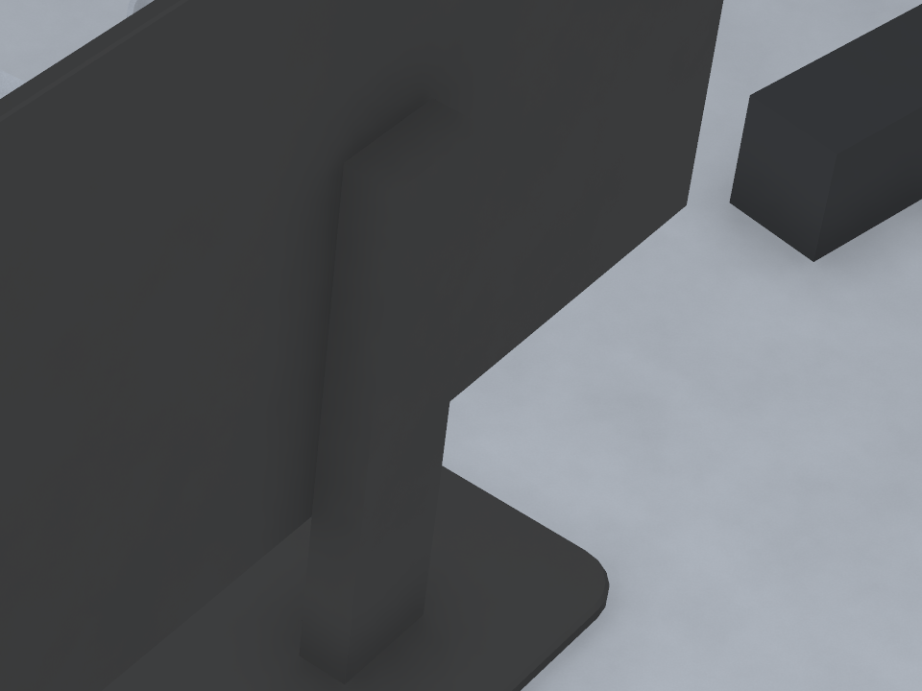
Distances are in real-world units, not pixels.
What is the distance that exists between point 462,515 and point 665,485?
104 mm

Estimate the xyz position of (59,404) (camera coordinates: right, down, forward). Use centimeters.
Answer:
(-14.0, 2.1, 114.9)

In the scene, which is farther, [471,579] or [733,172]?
[733,172]

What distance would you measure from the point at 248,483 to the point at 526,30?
0.211m

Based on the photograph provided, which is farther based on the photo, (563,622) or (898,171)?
(898,171)

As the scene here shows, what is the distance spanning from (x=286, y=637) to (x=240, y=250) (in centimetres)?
26.9

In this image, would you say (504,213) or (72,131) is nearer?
(72,131)

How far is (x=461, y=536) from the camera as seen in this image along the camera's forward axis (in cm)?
147.7

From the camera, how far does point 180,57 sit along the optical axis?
1.107 meters

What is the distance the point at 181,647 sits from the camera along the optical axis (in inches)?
55.55

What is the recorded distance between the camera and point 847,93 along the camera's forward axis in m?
1.654

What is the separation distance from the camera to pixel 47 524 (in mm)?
1182

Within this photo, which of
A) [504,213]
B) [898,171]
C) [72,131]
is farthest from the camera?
[898,171]

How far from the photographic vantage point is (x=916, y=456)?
1.560 m

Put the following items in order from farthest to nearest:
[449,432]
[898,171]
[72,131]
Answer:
[898,171]
[449,432]
[72,131]

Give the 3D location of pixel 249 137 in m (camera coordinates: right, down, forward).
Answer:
(-0.075, -0.074, 1.171)

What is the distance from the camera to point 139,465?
1.219 meters

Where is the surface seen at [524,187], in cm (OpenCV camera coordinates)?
(2.7, -6.6, 138.2)

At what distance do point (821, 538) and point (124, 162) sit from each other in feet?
1.680

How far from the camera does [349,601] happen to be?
137.2 centimetres

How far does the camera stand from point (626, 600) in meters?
1.471

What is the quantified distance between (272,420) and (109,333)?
0.488 ft

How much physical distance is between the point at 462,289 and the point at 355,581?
0.136m
